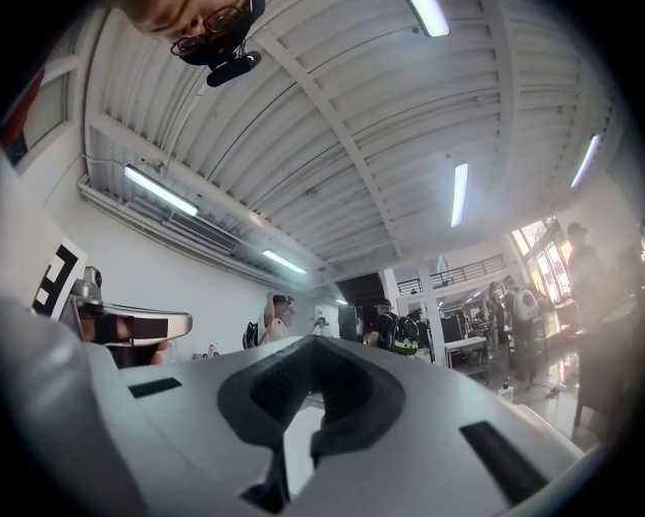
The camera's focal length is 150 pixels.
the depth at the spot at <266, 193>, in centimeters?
Approx. 187.1 cm.
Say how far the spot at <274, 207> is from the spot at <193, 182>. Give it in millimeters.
Approx. 1132 mm.
